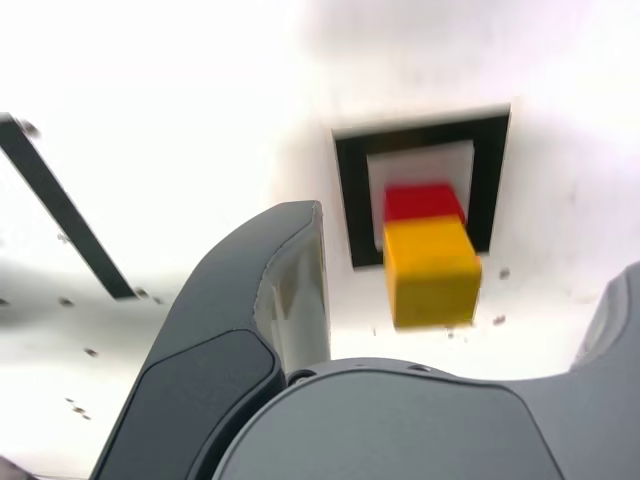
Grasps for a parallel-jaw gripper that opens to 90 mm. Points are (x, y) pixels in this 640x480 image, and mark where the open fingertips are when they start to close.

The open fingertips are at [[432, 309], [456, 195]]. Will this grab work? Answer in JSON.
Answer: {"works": true}

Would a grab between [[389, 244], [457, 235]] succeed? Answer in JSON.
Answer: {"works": false, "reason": "too_narrow"}

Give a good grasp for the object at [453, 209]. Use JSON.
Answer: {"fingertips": [[364, 266], [483, 257]]}

